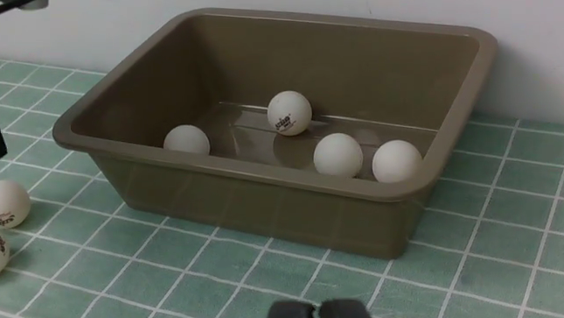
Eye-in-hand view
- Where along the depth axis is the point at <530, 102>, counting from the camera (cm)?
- 69.7 centimetres
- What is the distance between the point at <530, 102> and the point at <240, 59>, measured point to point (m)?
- 0.270 metres
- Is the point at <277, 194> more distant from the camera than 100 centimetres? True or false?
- False
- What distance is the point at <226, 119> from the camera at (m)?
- 0.772 metres
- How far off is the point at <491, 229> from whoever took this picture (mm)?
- 595 millimetres
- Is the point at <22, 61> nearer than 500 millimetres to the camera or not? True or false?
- False
